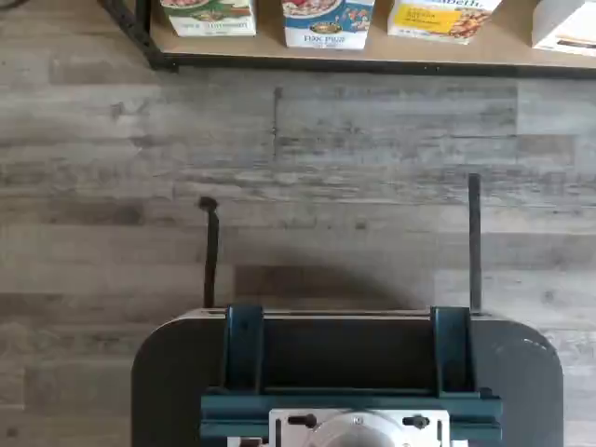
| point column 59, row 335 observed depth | 996 mm |
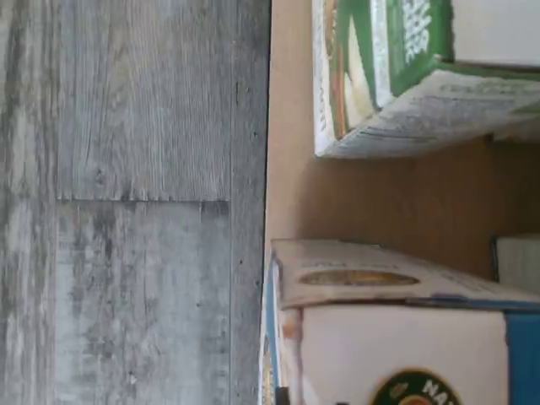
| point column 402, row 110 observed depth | 162 mm |
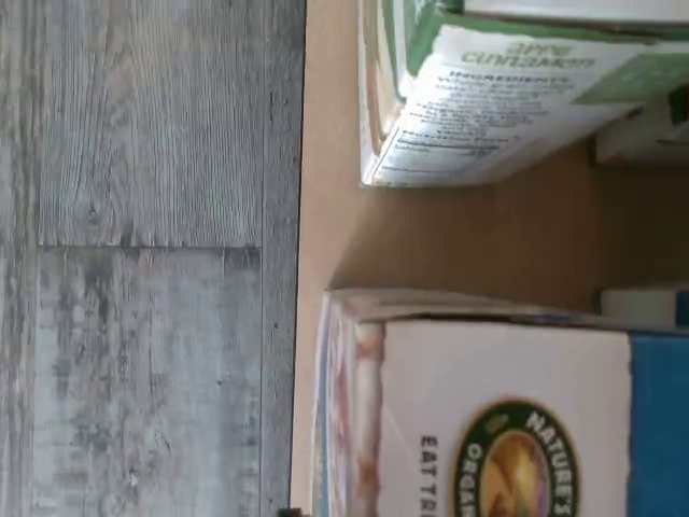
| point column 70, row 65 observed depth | 391 mm |
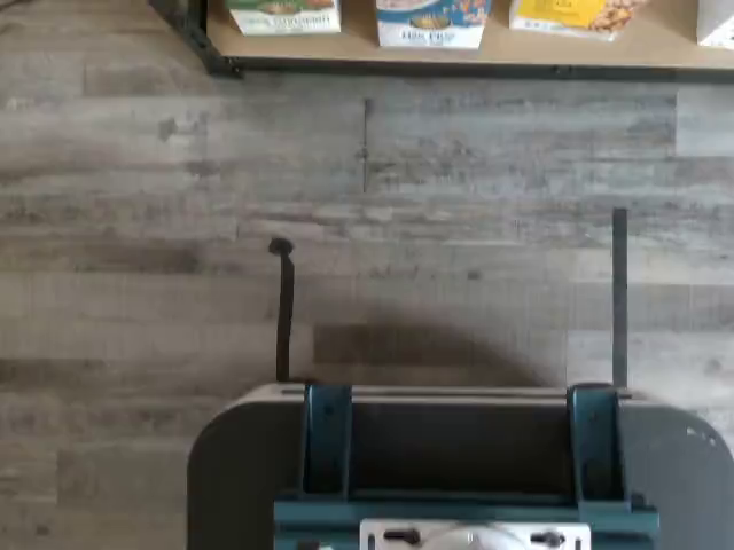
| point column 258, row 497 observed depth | 651 mm |
